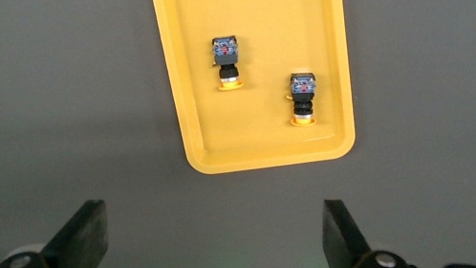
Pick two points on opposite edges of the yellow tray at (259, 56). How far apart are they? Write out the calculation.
Real span ≈ 26.3 cm
Endpoints: (169, 71), (345, 42)
Apparent span = sqrt((345 - 169)^2 + (71 - 42)^2) = 178 px
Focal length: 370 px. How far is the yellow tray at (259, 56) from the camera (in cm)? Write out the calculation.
Depth = focal length * real span / apparent span = 370 * 26.3 / 178 = 54.7 cm
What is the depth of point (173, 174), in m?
0.631
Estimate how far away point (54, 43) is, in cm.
58.9
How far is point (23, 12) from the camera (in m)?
0.580
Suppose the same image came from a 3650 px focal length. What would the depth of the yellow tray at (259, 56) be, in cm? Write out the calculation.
Depth = focal length * real span / apparent span = 3650 * 26.3 / 178 = 539.3 cm
